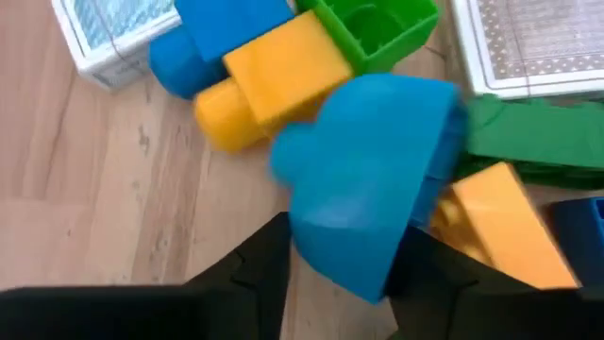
Would a block dropped immediately to the image-left of the blue plastic brick at (363, 163) crowd the space between the blue plastic brick at (363, 163) and the yellow brick at (487, 221)? -> no
Looking from the camera, where would a wedge on the yellow brick at (487, 221) stop it from drifting sideways into the blue plastic brick at (363, 163), left or right? -> left
Cropping slivers off the image's lower edge, which object is lost sooner, the blue plastic brick at (363, 163) or the yellow brick at (487, 221)? -> the yellow brick
